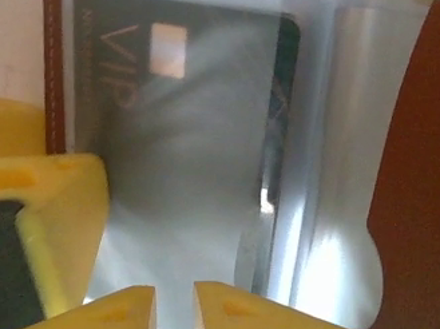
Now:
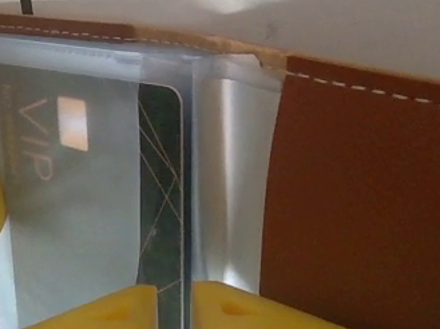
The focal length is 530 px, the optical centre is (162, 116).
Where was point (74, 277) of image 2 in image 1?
out of view
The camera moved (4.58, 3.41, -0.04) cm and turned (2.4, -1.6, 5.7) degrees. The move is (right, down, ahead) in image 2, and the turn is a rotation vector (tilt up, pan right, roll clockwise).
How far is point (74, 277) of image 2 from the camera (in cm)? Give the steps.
In image 1: out of view, so can't triangulate
Estimated depth ≈ 12.2 cm
